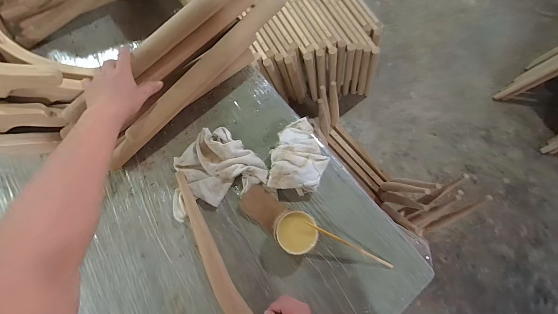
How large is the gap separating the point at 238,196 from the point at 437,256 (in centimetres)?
126.1

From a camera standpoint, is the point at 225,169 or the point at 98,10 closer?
the point at 225,169

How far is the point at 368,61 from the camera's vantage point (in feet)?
4.004

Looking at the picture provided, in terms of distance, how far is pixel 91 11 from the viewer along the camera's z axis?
64.5cm

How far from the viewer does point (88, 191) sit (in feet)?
0.909

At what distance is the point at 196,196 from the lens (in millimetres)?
503

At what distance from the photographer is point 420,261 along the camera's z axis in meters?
0.492

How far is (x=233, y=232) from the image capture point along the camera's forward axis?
500 mm

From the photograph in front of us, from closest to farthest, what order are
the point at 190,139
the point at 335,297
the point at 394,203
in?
the point at 335,297, the point at 190,139, the point at 394,203

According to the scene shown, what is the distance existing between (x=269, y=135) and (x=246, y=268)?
28.6 cm

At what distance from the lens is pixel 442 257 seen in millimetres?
1271

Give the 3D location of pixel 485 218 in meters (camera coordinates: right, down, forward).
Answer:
(1.108, 0.328, 1.310)

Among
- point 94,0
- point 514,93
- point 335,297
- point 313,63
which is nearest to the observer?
point 335,297

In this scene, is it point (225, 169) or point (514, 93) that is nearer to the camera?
point (225, 169)

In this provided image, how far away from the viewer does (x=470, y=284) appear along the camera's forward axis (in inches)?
48.26

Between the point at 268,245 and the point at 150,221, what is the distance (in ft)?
0.815

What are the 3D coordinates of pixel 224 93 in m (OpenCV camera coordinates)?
(-0.134, -0.157, 0.598)

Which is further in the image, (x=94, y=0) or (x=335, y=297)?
(x=94, y=0)

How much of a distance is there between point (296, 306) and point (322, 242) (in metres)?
0.130

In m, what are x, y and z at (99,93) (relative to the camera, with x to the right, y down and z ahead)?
(-0.270, -0.095, 0.367)

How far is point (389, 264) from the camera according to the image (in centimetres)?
48.5

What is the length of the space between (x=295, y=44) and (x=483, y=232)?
140.2cm

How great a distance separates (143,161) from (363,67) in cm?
114.5
